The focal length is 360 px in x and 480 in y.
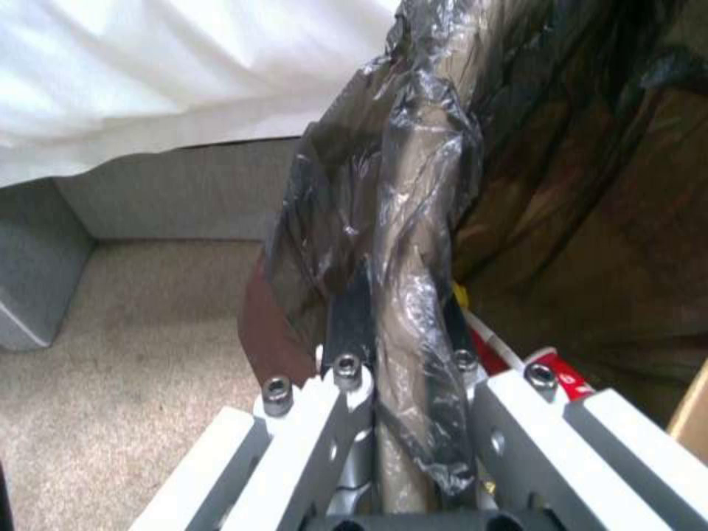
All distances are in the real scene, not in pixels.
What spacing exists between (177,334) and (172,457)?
0.13m

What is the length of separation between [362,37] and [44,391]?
1.728 ft

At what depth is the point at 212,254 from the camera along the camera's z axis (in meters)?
0.57

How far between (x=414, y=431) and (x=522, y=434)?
24 mm

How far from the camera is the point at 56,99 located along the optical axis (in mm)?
252

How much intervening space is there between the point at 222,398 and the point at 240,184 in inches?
8.69

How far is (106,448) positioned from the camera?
441 millimetres

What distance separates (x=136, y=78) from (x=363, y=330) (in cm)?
23.3

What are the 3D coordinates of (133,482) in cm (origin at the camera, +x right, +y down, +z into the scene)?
(-26.1, 19.2, 42.7)

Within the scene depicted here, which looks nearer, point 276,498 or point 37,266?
point 276,498

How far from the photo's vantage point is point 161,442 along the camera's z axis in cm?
44.7

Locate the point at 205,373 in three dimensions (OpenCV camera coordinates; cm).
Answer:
(-19.8, 10.6, 48.5)

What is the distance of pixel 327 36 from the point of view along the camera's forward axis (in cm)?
23.5

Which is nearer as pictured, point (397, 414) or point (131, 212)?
point (397, 414)

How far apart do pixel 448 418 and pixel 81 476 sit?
0.51m

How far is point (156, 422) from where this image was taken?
0.46 m

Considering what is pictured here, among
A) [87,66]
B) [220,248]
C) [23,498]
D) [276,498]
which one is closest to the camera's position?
[276,498]

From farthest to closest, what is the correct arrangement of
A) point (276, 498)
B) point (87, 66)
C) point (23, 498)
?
1. point (23, 498)
2. point (87, 66)
3. point (276, 498)

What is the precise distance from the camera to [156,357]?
1.616 ft

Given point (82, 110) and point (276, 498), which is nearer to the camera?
point (276, 498)

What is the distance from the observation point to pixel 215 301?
0.53 m

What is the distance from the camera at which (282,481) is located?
0.07m

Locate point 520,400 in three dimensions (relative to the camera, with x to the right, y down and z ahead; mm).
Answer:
(38, 22, 81)
